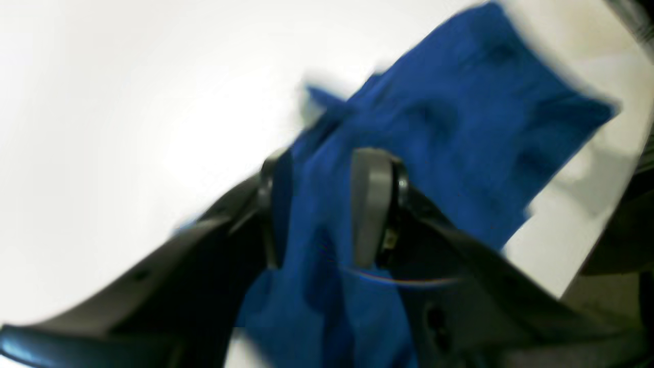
The additional distance from the camera to pixel (x=525, y=49), beyond pixel (x=349, y=68), is 5.4 cm.
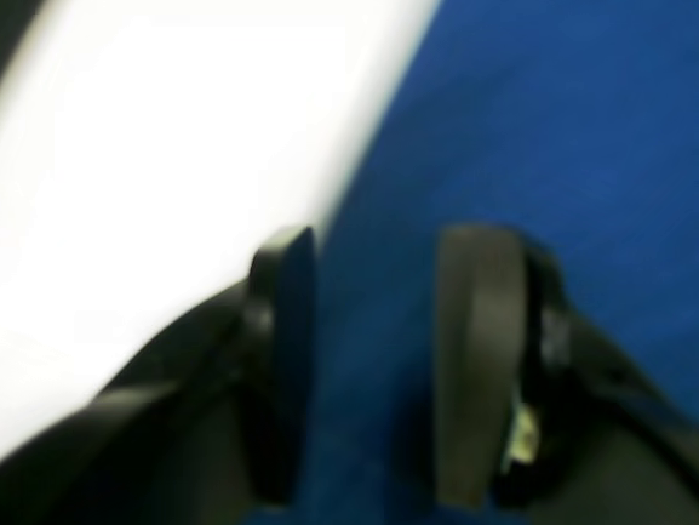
The additional distance from the camera to pixel (x=313, y=152), beyond pixel (x=579, y=461), is 10.7 cm.
